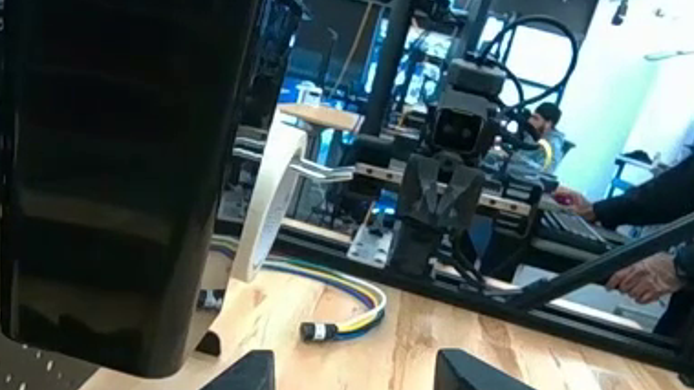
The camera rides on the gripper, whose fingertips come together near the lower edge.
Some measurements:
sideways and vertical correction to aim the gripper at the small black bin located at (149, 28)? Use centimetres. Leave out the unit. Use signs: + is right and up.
(-5.6, 6.3)
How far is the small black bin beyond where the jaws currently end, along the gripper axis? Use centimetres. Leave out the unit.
8.2
